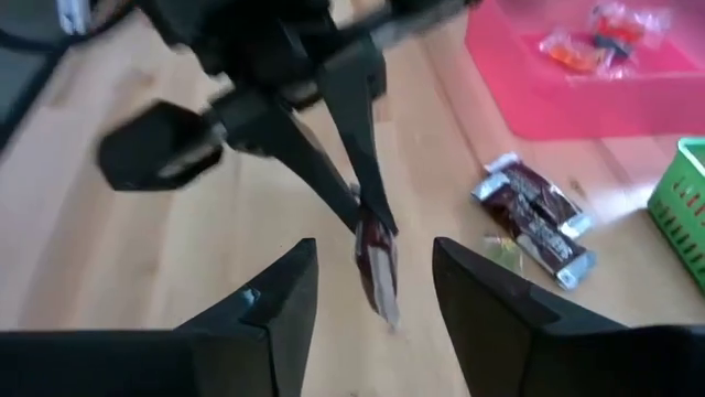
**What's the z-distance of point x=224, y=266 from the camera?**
~23.1 cm

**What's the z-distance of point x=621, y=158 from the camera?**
~29.5 cm

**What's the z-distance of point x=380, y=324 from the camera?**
~21.1 cm

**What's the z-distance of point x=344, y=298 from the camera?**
~22.0 cm

